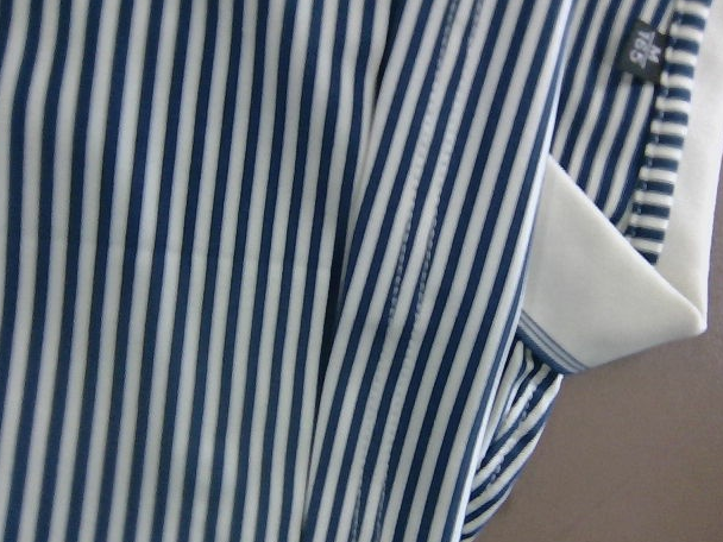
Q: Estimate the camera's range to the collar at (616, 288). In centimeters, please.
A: Maybe 14.9 cm.
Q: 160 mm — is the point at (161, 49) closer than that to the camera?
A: Yes.
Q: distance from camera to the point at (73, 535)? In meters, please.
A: About 0.133 m.
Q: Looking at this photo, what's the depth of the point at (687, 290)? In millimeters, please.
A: Looks like 156 mm.
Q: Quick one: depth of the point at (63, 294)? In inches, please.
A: Roughly 5.0 in from the viewpoint.
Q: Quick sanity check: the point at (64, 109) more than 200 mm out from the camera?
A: No.
